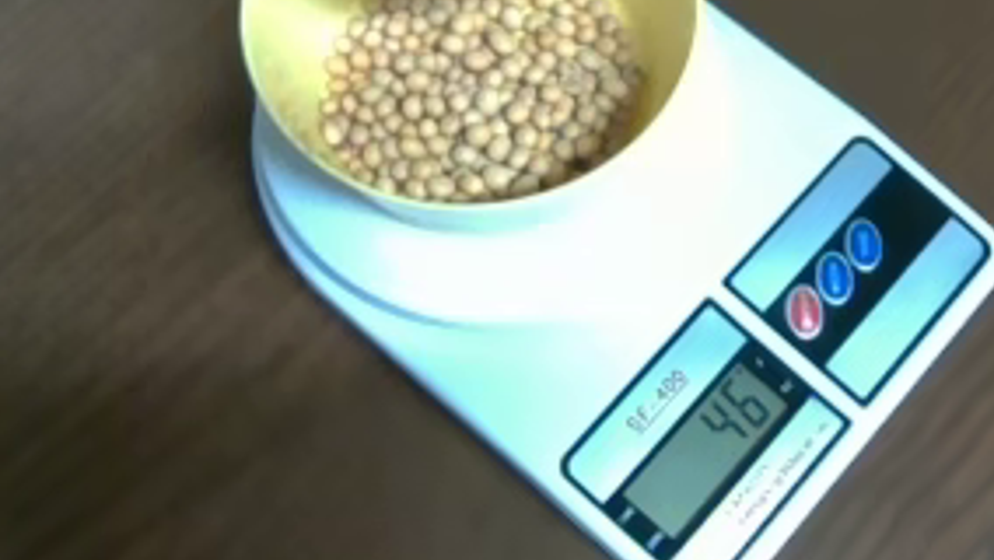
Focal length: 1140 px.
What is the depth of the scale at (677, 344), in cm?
35.6
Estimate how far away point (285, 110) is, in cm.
29.3
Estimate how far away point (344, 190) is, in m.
0.310
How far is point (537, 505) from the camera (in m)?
0.333
